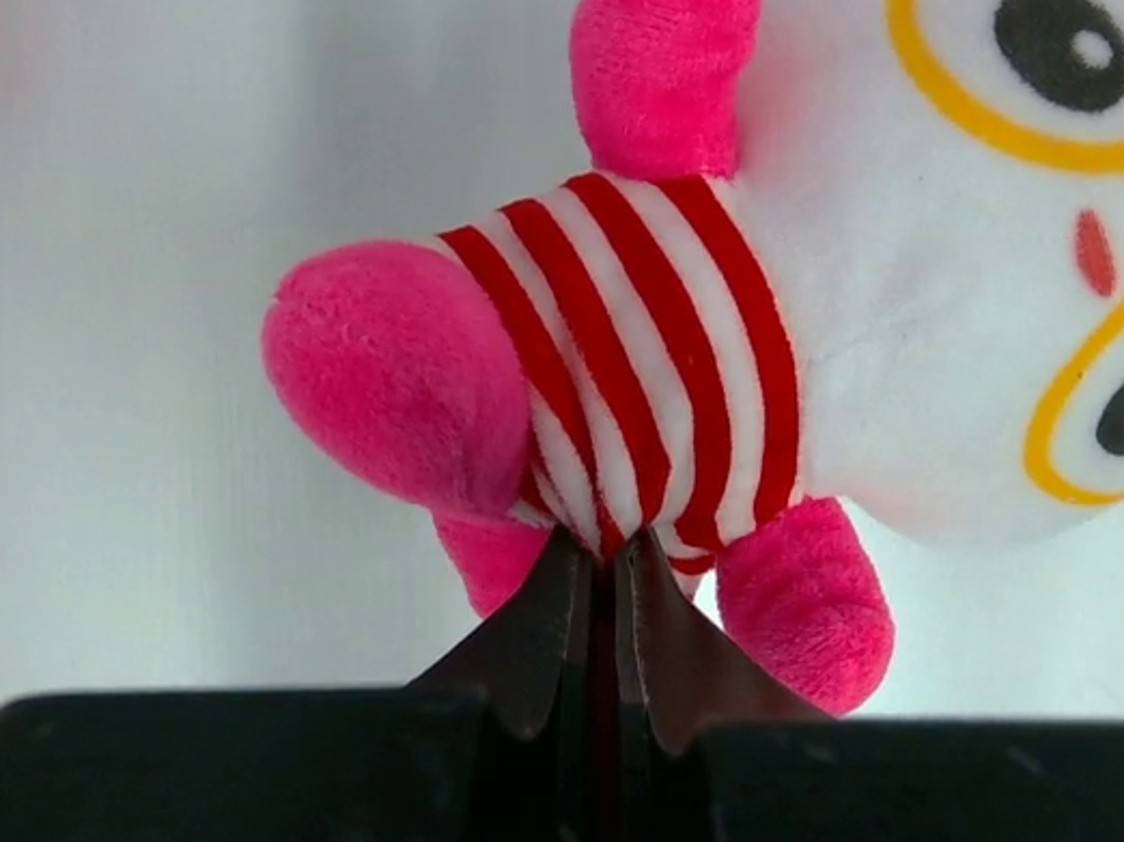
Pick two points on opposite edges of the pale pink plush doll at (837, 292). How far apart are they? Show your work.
Actual span ≈ 11.7 cm
Opposite edges: (574, 26), (1065, 524)
Span in the image = √((1065 - 574)² + (524 - 26)²) = 699 px
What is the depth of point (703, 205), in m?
0.127
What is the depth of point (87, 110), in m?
0.221
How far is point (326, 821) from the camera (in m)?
0.031
